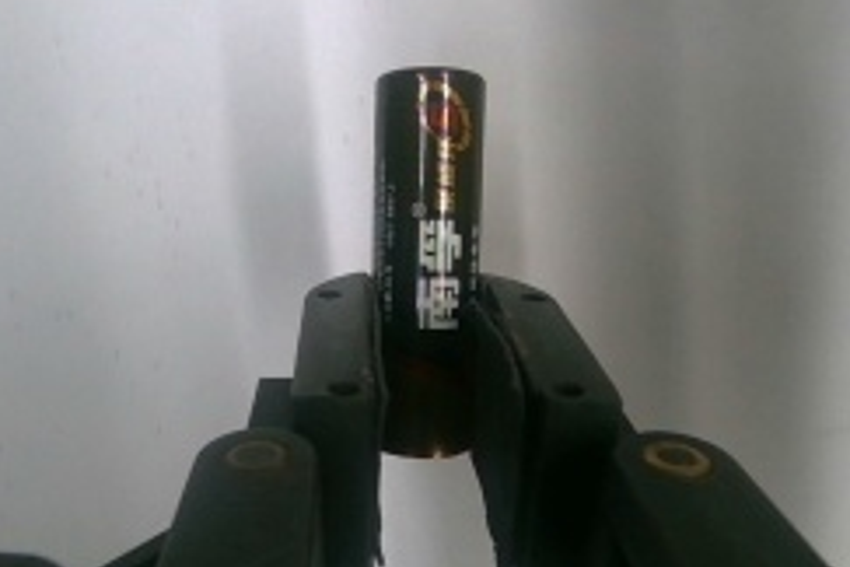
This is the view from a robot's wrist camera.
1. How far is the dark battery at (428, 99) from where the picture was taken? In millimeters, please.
About 84 millimeters from the camera.
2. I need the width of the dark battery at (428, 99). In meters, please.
0.012 meters wide.
